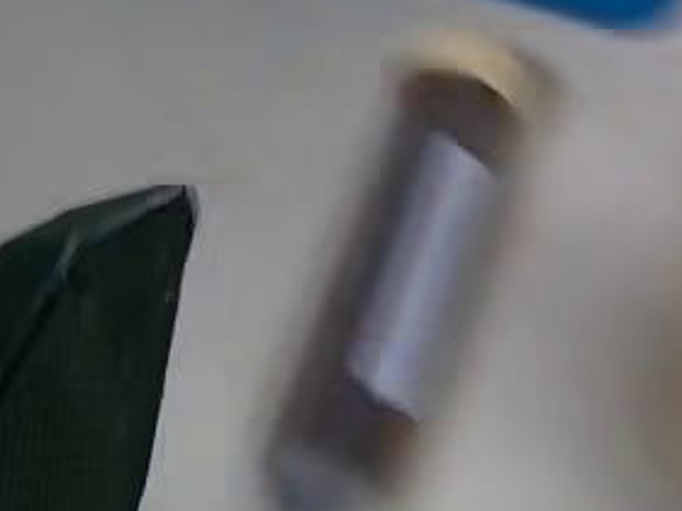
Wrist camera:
What's the distance from my viewpoint to point [607, 13]? Around 0.251 m.
What's the distance from my viewpoint to point [390, 456]? Around 0.197 m.
What's the distance from my viewpoint to point [627, 446]? Around 0.202 m.
What's the distance from my viewpoint to point [449, 222]? Around 0.216 m.
What's the distance from my viewpoint to point [478, 397]? Around 0.215 m.
